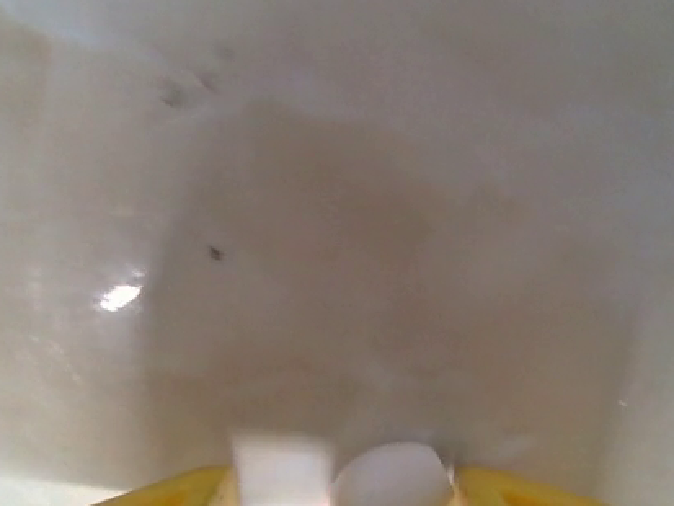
- Euclidean the counter located at (341, 102)–pixel (599, 288): 0.04 m.
- the counter located at (341, 102) range from camera: 0.07 m.
- estimated depth of pixel (444, 338): 0.08 m.
- pixel (265, 75) distance from pixel (635, 296): 0.05 m.
- pixel (624, 20)–pixel (444, 338) distance: 0.04 m.
- pixel (234, 142) z-depth: 0.07 m.
- pixel (265, 75) compared to pixel (266, 439), nearer: Pixel (265, 75).
- pixel (599, 288) distance from lens: 0.08 m.
